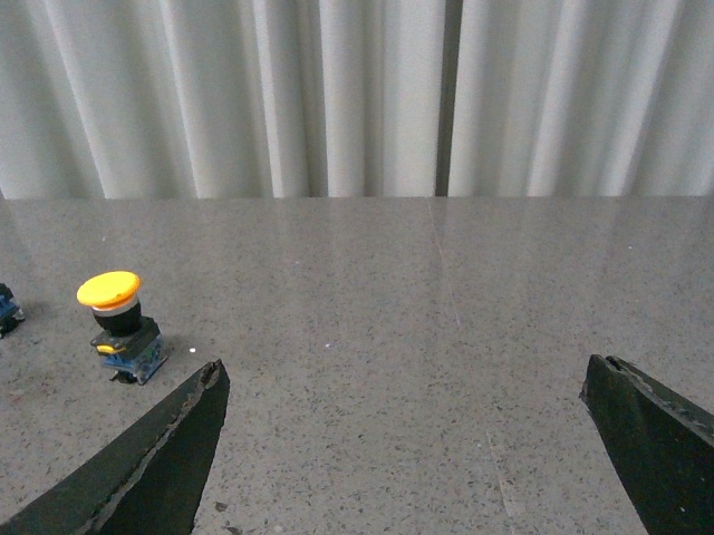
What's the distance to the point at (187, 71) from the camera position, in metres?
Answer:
0.587 m
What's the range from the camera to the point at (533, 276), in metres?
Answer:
0.444 m
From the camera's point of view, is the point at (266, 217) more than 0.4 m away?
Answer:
yes
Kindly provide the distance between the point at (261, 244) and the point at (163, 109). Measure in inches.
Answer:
11.9 in
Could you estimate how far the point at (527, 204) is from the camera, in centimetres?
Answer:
61.7 cm
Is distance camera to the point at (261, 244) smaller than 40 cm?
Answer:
no
